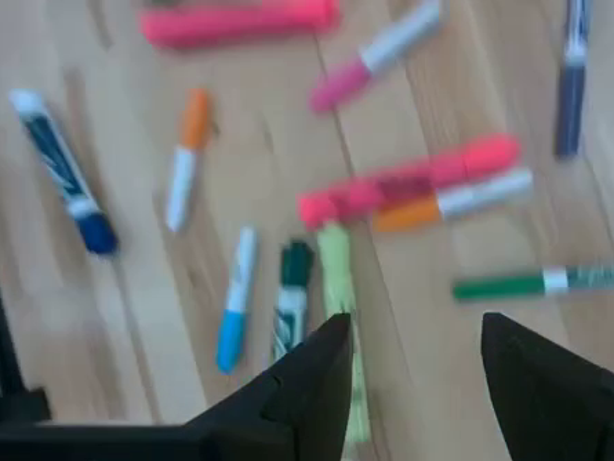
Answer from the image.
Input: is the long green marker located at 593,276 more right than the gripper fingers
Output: yep
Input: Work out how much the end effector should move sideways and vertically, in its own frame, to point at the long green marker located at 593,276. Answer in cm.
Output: 10.1cm to the right / 3.6cm down
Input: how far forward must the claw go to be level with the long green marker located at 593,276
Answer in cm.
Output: ~11.3cm
